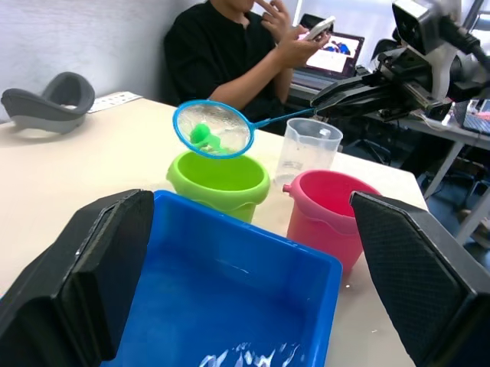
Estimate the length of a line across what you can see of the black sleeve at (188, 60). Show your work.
Actual span ≈ 13.8 cm
Endpoints: (168, 68), (210, 53)
Span in the image = √((210 − 168)² + (68 − 53)²) = 45 px
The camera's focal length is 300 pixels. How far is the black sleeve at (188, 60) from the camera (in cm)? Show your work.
Depth = focal length × actual span ÷ span in the image = 300 × 13.8 ÷ 45 = 92.0 cm
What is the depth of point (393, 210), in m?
0.07
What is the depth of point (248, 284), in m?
0.32
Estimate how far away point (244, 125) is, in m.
0.33
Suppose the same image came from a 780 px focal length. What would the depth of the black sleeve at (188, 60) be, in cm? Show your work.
Depth = focal length × actual span ÷ span in the image = 780 × 13.8 ÷ 45 = 239.2 cm
